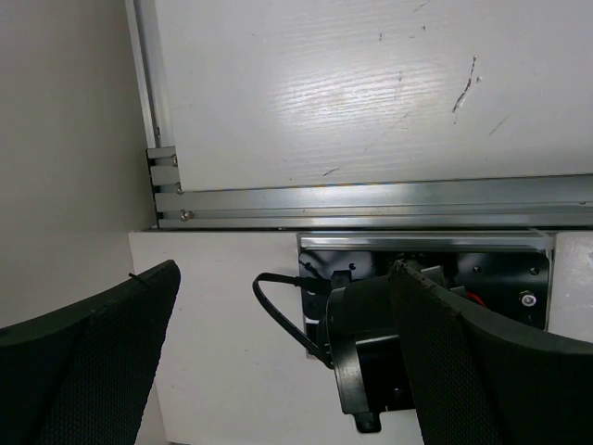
Operator: Find the depth of the spot at pixel (545, 80). Measure in cm. Number only.
Robot: 25.6
Operator: distance from the spot at pixel (191, 423) to the spot at pixel (446, 225) (cm)? Number only.
Robot: 37.1
Operator: depth check: the spot at pixel (443, 247) vs the spot at pixel (499, 400), which is farther
Robot: spot at pixel (443, 247)
Operator: which one closer to camera, the spot at pixel (191, 423) or the spot at pixel (455, 82)?
Robot: spot at pixel (455, 82)
Operator: Any idea how far the spot at pixel (499, 400) is from the spot at pixel (23, 283) (cm)? Number only.
Robot: 34.0
Operator: Please report the distance between the lens and the spot at pixel (23, 283). Measure in cm. Number only.
Robot: 28.9
Operator: Estimate the distance between the camera and the spot at pixel (446, 225). Measure in cm. Number only.
Robot: 30.2
